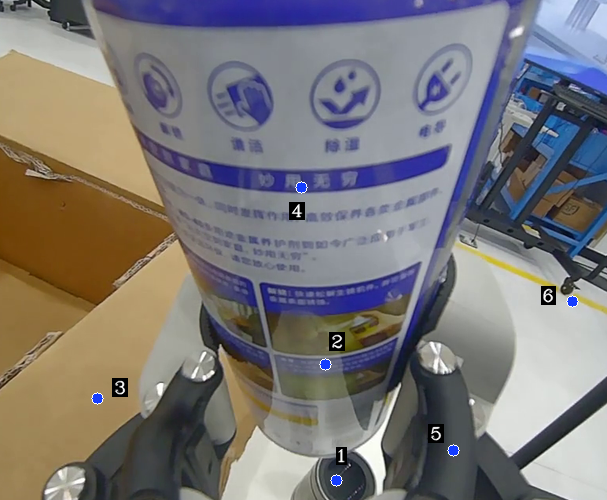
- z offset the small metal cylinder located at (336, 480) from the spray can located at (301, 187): 8.9 inches
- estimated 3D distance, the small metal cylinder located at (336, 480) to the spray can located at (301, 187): 11.7 inches
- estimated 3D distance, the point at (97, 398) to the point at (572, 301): 107.4 inches
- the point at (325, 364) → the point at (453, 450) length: 1.2 inches
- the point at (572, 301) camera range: 88.6 inches
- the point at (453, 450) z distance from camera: 2.6 inches
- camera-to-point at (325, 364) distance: 3.3 inches
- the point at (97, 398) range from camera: 7.3 inches
